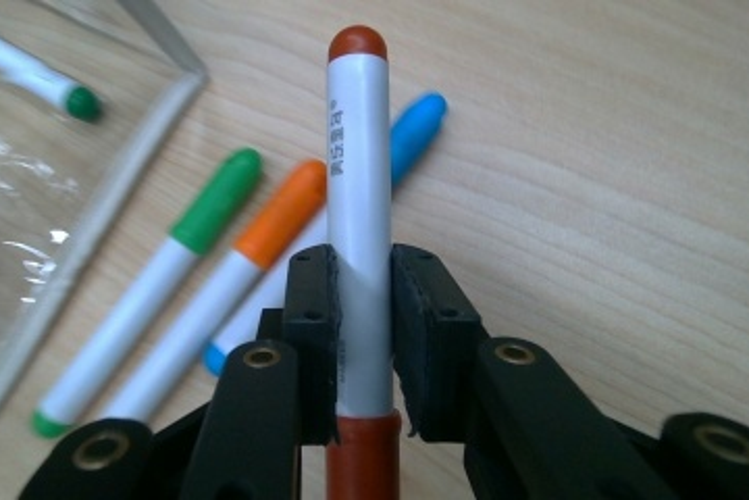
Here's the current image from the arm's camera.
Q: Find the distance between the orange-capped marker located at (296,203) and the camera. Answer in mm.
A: 177 millimeters
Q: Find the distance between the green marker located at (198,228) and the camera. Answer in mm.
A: 176 millimeters
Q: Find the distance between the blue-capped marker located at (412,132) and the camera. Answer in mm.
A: 174 millimeters
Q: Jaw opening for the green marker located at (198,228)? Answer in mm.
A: 14 millimeters
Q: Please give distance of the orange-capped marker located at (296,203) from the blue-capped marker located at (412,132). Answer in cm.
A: 5.3 centimeters
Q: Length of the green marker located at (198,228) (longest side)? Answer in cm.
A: 13.7 centimeters
